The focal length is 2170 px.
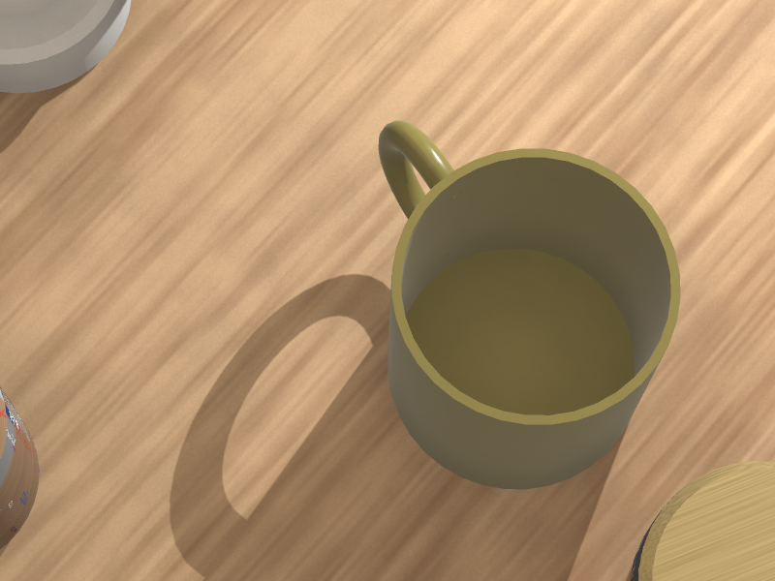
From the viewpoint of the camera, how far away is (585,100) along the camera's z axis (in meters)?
0.798

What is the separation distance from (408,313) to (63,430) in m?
0.128

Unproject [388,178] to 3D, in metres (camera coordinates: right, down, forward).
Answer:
(0.001, -0.039, 0.748)

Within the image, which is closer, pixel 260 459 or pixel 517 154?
pixel 517 154

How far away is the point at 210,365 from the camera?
767 mm

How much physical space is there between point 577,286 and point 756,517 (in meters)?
0.109

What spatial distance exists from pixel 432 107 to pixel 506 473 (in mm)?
146

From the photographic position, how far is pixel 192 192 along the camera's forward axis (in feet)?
2.577

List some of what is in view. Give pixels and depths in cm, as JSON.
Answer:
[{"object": "mug", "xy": [522, 308], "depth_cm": 77.0}]

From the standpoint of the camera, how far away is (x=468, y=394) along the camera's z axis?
2.496ft

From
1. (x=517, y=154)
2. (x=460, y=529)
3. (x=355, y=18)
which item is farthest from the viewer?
(x=355, y=18)

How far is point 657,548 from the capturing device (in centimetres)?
71.5

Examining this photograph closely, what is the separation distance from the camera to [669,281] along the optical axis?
2.220 feet

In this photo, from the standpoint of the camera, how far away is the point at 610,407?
26.17 inches

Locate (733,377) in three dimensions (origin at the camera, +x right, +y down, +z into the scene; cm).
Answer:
(12.3, 3.1, 76.8)

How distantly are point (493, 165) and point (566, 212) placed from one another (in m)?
0.052

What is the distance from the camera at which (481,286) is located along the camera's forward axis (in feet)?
2.534

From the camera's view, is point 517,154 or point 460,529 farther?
point 460,529
